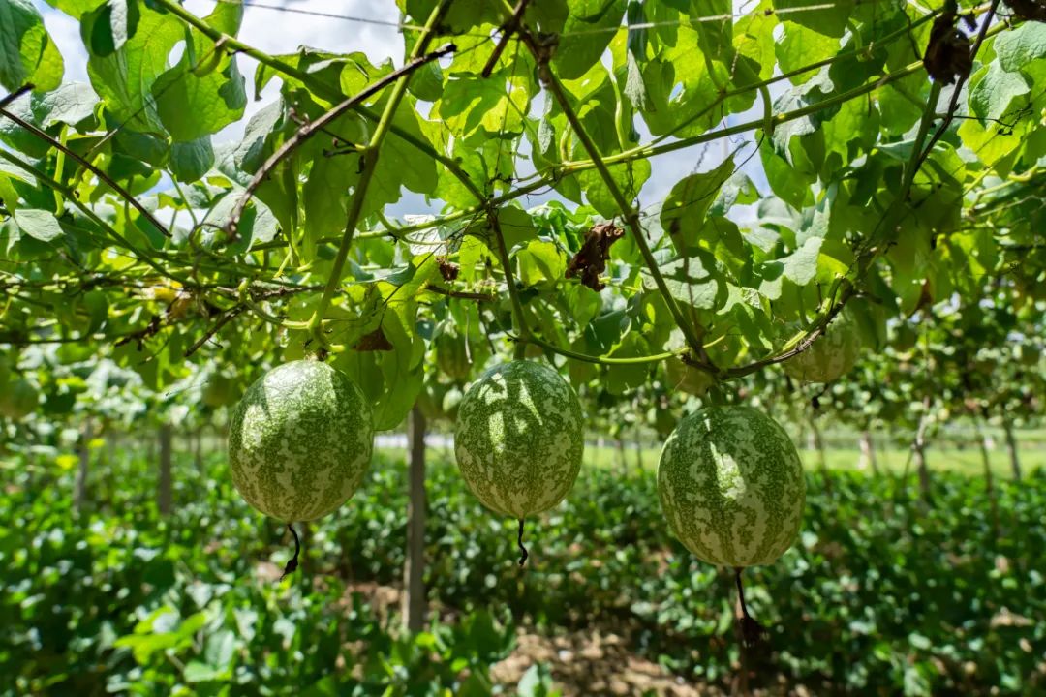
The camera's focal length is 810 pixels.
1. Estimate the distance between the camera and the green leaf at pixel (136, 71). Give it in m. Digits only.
0.899
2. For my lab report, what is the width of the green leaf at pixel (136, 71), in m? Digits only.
0.151
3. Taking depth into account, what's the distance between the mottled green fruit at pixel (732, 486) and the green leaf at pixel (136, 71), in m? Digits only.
0.829
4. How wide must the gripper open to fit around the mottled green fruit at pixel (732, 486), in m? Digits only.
0.173
